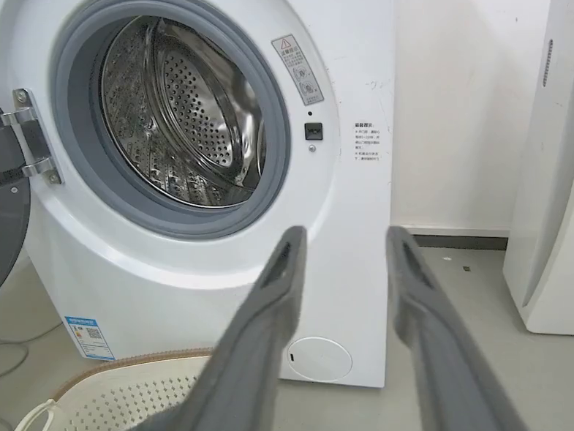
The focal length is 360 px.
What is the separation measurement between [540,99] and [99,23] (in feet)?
2.29

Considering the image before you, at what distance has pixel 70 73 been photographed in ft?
1.65

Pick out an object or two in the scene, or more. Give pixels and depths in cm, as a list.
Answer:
- white wall (451, 102): 81.0 cm

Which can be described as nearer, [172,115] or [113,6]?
[113,6]

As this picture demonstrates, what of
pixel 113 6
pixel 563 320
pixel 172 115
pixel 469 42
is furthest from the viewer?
pixel 172 115

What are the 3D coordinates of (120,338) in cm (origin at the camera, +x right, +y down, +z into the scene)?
(-30.3, 22.6, 70.5)

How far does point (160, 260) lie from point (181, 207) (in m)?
0.09

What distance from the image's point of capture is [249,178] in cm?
92.2

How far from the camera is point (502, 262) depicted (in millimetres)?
902

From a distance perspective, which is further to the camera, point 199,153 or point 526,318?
point 199,153

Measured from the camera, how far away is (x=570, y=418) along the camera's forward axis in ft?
1.70

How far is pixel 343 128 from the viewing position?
0.41 m

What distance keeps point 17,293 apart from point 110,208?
0.71 m

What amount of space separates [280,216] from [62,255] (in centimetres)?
38.0

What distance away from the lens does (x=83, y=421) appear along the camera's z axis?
1.860 feet

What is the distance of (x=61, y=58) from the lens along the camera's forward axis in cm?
49.5

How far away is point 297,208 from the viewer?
501mm

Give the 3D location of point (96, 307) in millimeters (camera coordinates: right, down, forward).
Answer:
(-332, 162, 680)
